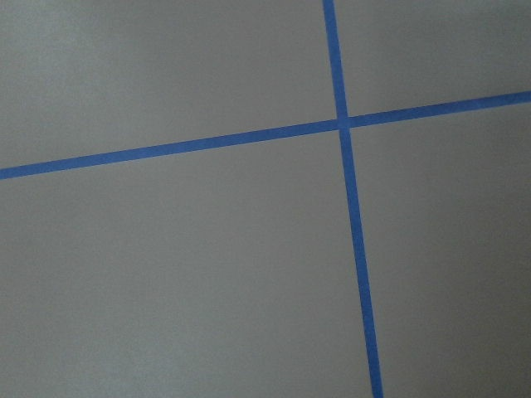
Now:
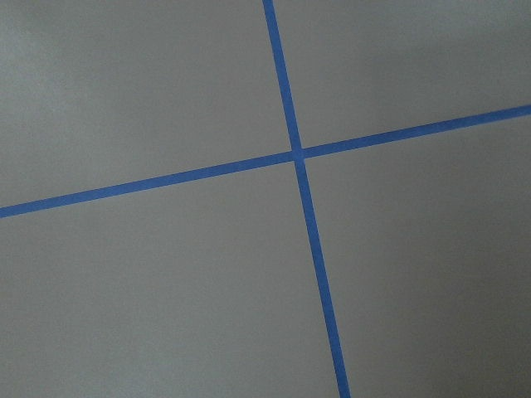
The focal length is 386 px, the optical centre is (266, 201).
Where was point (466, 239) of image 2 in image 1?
[518, 223]
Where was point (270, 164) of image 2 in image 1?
[312, 132]
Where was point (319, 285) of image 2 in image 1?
[358, 263]
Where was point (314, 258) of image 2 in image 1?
[354, 234]
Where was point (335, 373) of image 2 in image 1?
[369, 355]
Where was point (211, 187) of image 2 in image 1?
[248, 154]
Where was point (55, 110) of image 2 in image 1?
[87, 64]
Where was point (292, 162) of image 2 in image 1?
[337, 131]
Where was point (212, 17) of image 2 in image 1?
out of view
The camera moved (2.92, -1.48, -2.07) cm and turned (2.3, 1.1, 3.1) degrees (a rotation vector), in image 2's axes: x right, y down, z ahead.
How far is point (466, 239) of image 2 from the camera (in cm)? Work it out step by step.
In image 1: (518, 223)
Lens distortion: small
Corrected for the turn = (518, 223) rotated by (-2.3, -1.1, -3.1) degrees = (509, 225)
Shift in x = 509 - 466 = 43 px
Pixels from centre = 509 - 266 = 243 px
Depth = (focal length * move right - pixels from centre * move ahead) / shift = (386 * 2.92 - 243 * (-2.07)) / 43 = (1127.12 - (-503.01)) / 43 = 1630.13 / 43 = 37.9 cm
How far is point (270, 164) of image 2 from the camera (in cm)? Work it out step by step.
In image 1: (312, 132)
Lens distortion: small
Corrected for the turn = (312, 132) rotated by (-2.3, -1.1, -3.1) degrees = (301, 146)
Shift in x = 301 - 270 = 31 px
Pixels from centre = 301 - 266 = 35 px
Depth = (focal length * move right - pixels from centre * move ahead) / shift = (386 * 2.92 - 35 * (-2.07)) / 31 = (1127.12 - (-72.45)) / 31 = 1199.57 / 31 = 38.7 cm
